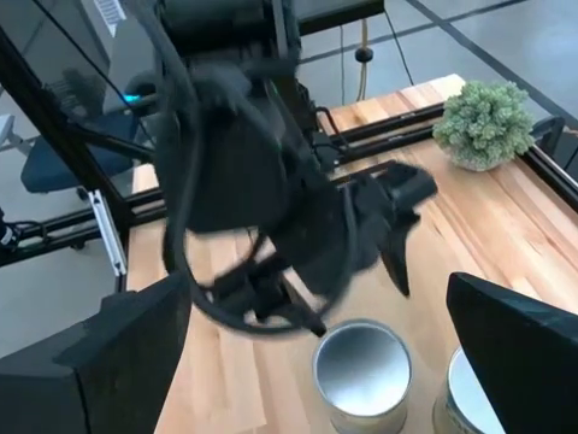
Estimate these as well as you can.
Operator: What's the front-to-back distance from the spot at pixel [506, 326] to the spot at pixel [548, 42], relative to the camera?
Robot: It's 238.0 centimeters deeper.
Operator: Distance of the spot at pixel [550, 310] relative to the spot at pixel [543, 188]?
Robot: Roughly 66.9 centimeters in a straight line.
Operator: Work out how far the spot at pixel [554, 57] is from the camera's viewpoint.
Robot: Roughly 235.5 centimeters from the viewpoint.
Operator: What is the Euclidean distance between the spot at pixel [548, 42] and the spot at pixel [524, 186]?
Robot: Around 244.3 centimeters, point to point.
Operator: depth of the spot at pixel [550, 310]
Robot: It's roughly 8.1 centimeters from the lens.
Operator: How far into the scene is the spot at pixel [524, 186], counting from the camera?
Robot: Around 64.9 centimeters.
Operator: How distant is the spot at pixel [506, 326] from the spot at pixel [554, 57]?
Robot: Best guess: 293.1 centimeters.
